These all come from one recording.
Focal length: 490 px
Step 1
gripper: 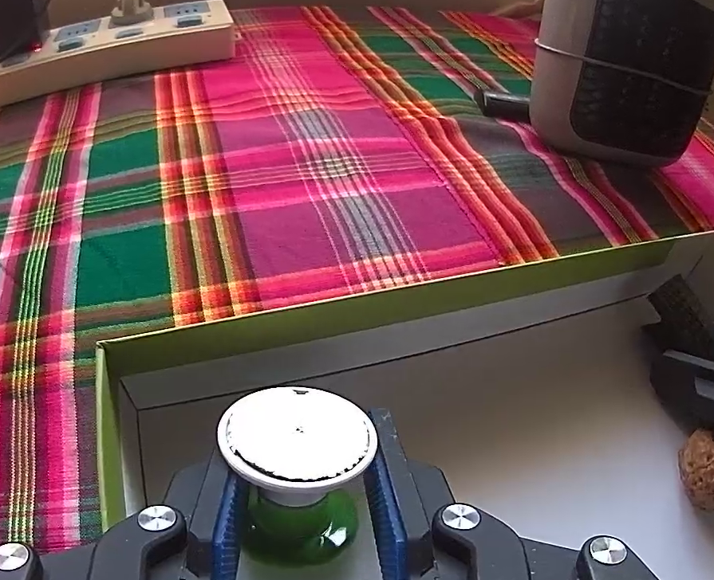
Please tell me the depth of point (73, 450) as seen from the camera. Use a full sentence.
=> Measured from the camera, point (73, 450) is 12 cm away.
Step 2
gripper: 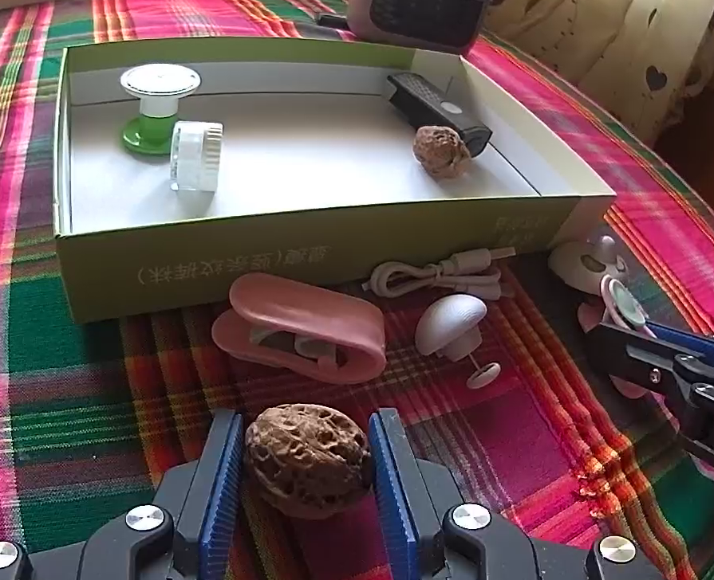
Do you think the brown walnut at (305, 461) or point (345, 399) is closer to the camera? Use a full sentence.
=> When the brown walnut at (305, 461) and point (345, 399) are compared by distance to the camera, the closer is the brown walnut at (305, 461).
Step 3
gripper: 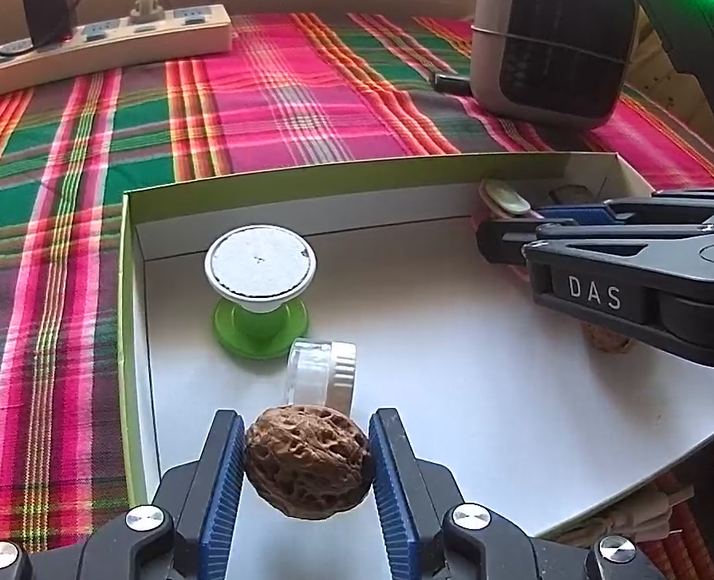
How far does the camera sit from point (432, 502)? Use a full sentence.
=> By my estimate, point (432, 502) is 8 cm from the camera.
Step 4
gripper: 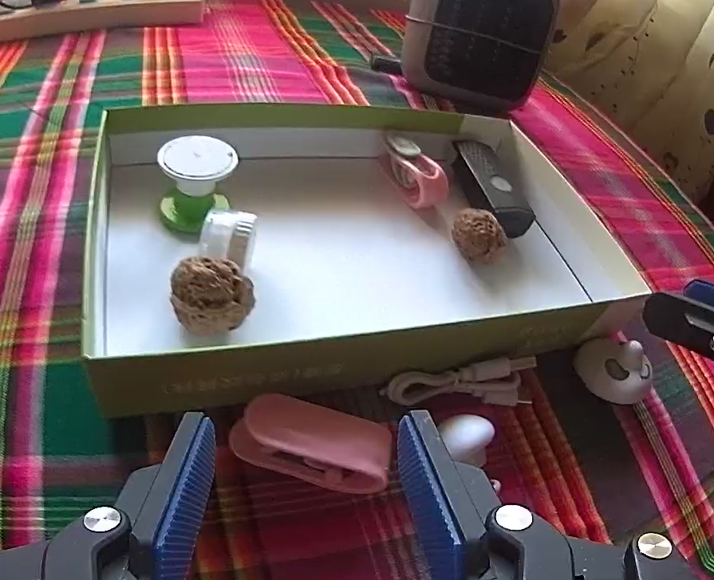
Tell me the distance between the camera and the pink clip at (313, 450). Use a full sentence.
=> From the lens, the pink clip at (313, 450) is about 13 cm away.
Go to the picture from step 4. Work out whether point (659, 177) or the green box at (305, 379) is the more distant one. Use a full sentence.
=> Of point (659, 177) and the green box at (305, 379), the one with the larger depth is point (659, 177).
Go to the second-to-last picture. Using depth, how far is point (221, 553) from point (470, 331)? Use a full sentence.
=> The distance of point (221, 553) from point (470, 331) is about 13 cm.
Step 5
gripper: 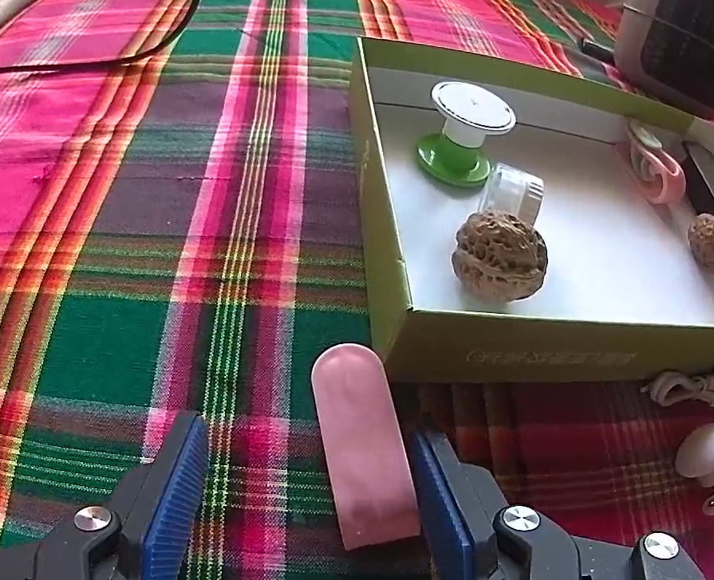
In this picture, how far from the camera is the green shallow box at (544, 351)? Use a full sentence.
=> The camera's distance to the green shallow box at (544, 351) comes out to 12 cm.
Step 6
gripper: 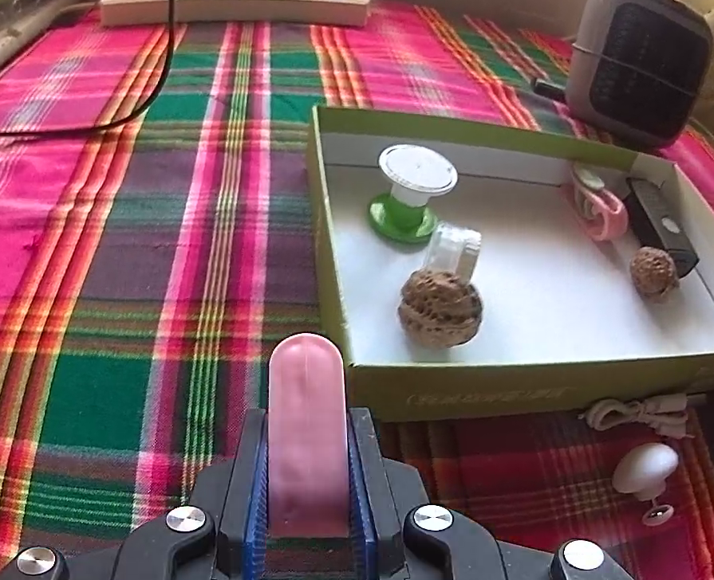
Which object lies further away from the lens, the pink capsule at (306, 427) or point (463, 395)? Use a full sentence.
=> For the pink capsule at (306, 427) versus point (463, 395), the deeper object is point (463, 395).
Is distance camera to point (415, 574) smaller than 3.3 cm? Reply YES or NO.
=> NO
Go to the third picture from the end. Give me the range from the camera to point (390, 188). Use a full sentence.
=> Along the camera's viewing axis, point (390, 188) is 26 cm out.
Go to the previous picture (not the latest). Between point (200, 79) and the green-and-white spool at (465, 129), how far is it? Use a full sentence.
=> The straight-line distance between the green-and-white spool at (465, 129) and point (200, 79) is 13 cm.
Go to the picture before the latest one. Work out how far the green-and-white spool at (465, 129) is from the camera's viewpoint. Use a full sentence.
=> From where the picture was taken, the green-and-white spool at (465, 129) is about 17 cm away.
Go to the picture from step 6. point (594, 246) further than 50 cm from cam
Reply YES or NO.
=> NO
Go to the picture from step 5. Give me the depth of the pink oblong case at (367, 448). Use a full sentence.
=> Seen from the camera, the pink oblong case at (367, 448) lies at a depth of 11 cm.
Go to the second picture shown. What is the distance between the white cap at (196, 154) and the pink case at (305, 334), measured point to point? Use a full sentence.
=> The white cap at (196, 154) and the pink case at (305, 334) sit about 8 cm from each other.
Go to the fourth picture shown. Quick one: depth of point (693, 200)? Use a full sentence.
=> Point (693, 200) appears at a camera distance of 84 cm.
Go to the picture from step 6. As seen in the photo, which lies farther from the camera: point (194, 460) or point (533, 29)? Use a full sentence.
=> As for point (194, 460) and point (533, 29), the farther away is point (533, 29).
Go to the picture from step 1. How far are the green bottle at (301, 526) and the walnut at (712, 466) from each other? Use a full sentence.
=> The 3D distance between the green bottle at (301, 526) and the walnut at (712, 466) comes to 13 cm.
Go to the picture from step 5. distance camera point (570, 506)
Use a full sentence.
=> By my estimate, point (570, 506) is 12 cm from the camera.
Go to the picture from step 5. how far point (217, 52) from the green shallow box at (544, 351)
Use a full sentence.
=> Measured in 3D, the distance from point (217, 52) to the green shallow box at (544, 351) is 22 cm.
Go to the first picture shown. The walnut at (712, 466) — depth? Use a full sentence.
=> The distance from the camera to the walnut at (712, 466) is 12 cm.
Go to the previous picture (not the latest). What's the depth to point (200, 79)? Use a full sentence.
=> Point (200, 79) appears at a camera distance of 22 cm.
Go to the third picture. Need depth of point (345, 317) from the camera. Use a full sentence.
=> The z-distance from the camera to point (345, 317) is 18 cm.
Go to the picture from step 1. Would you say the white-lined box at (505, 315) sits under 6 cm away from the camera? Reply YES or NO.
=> NO
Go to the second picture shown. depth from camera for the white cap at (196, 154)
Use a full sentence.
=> The white cap at (196, 154) sits 17 cm from the camera.
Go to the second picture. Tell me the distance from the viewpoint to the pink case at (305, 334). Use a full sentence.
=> The image puts the pink case at (305, 334) at a depth of 13 cm.
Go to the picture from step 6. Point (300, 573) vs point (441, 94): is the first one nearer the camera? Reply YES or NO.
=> YES
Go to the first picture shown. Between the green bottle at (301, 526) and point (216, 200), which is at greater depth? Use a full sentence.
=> Comparing how far the green bottle at (301, 526) and point (216, 200) are from the camera, the farther is point (216, 200).
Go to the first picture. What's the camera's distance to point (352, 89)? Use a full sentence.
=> From where the picture was taken, point (352, 89) is about 28 cm away.
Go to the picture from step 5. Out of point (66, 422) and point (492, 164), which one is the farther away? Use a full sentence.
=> Of point (66, 422) and point (492, 164), the more remote from the camera is point (492, 164).
